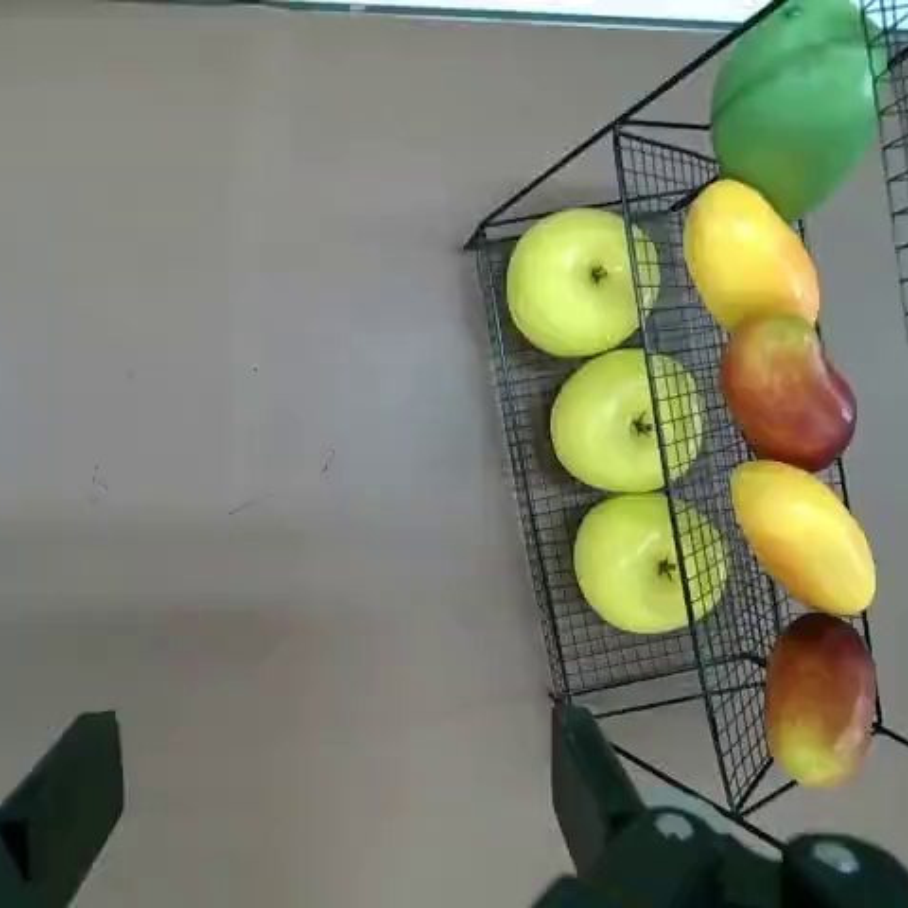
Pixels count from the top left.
fingertips to the green apple at <630, 568> = 0.430 m
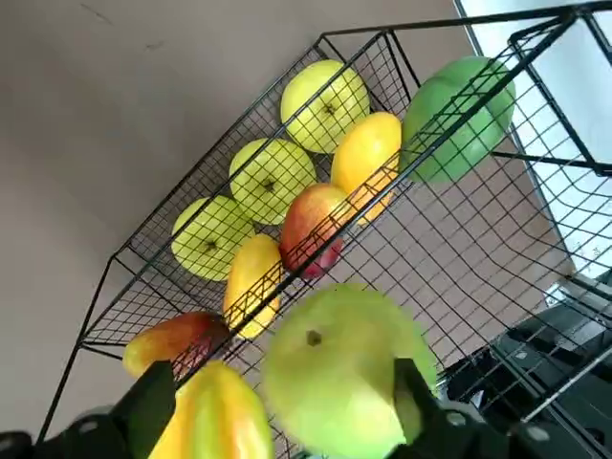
fingertips to the green apple at <319, 128> = 0.333 m
